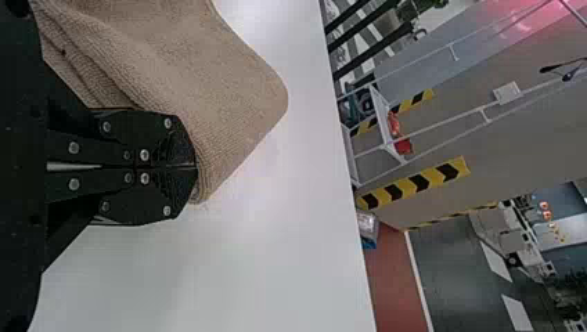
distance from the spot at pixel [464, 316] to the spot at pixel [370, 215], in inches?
89.2 in

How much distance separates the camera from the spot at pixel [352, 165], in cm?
228.6 cm

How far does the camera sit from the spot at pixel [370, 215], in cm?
206.2 cm

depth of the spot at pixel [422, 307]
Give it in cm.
254.6 cm

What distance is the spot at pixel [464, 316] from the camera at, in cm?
330.1 cm

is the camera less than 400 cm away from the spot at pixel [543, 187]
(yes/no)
yes

